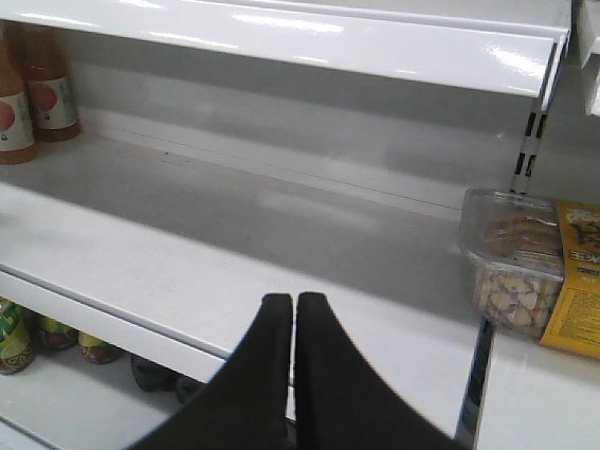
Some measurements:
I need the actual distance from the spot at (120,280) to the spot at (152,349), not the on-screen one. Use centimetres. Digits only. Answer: 10.0
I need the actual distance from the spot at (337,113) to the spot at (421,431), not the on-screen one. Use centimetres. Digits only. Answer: 64.4
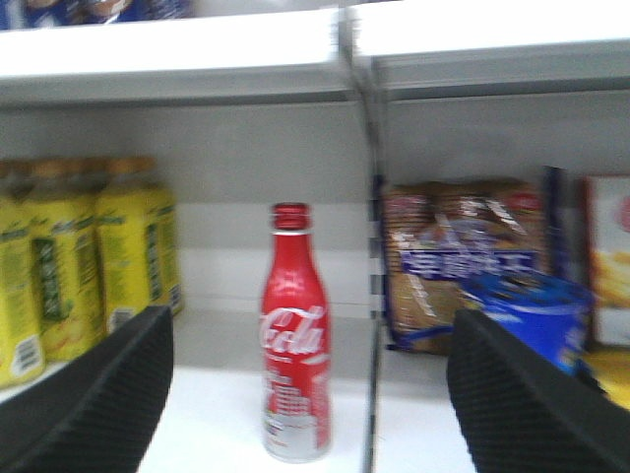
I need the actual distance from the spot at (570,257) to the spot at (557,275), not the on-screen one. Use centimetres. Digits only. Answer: 5.7
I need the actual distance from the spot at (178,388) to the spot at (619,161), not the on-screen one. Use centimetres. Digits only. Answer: 53.5
